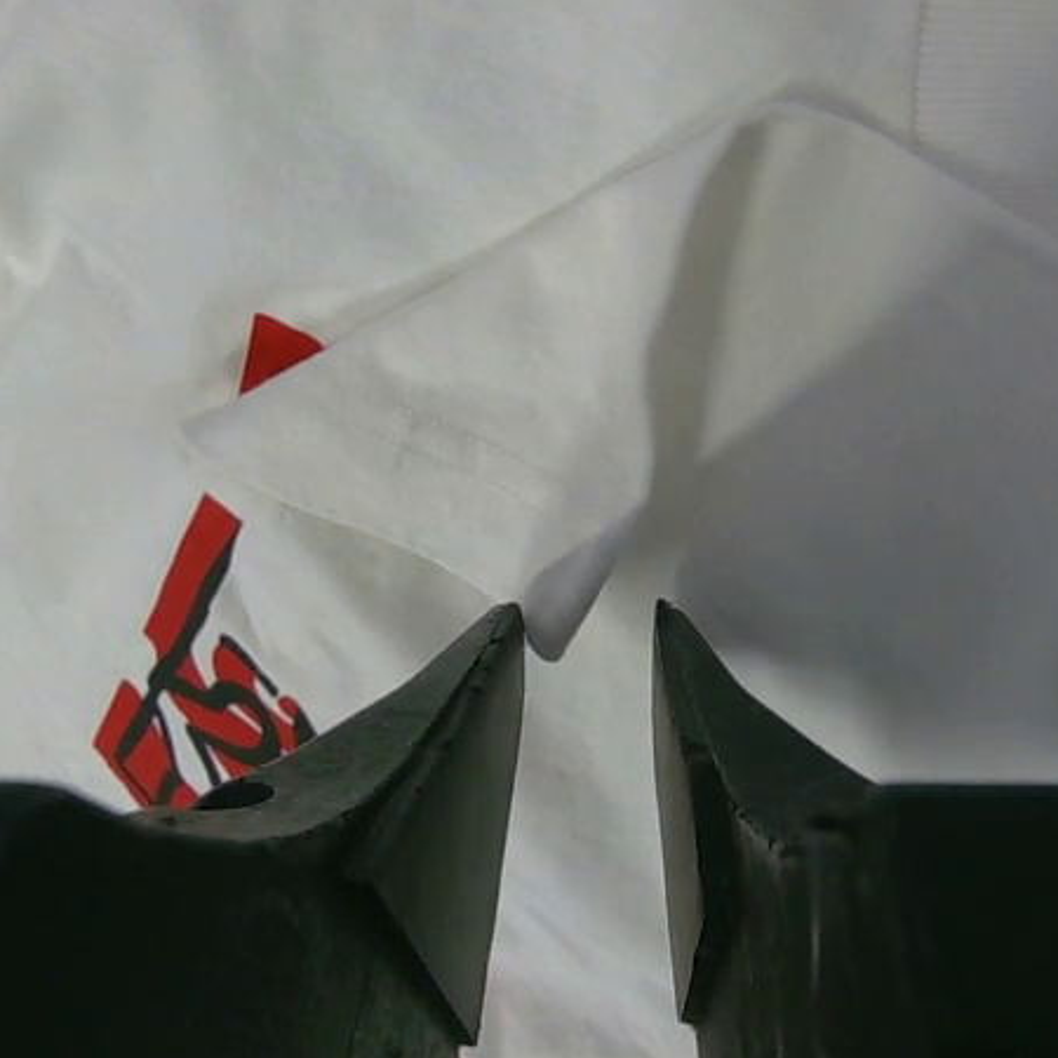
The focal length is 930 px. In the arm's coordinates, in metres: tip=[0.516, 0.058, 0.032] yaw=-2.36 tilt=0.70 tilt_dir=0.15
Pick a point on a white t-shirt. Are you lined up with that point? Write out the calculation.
White t-shirt: at (325, 306)
Spot straight below the gripper: (627, 596)
Gap right in the picture ≈ -0.062 m
Gap up in the picture ≈ 0.041 m
Picture right, in the arm's axes = (cos(yaw), sin(yaw)) = (cos(-2.36), sin(-2.36)) = (-0.710, -0.704)
Picture up, in the arm's axes = (-sin(yaw), cos(yaw)) = (0.704, -0.710)
Move = gap right * picture right + gap up * picture up = -0.062 * (-0.710, -0.704) + 0.041 * (0.704, -0.710) = (0.073, 0.015) m
Goal = tip + move = (0.516, 0.058) + (0.073, 0.015) = (0.589, 0.073) m
Distance to move = sqrt(0.073^2 + 0.015^2) = 0.075 m
Lined up (within 0.02 m)? 0.075 >= 0.02, so no
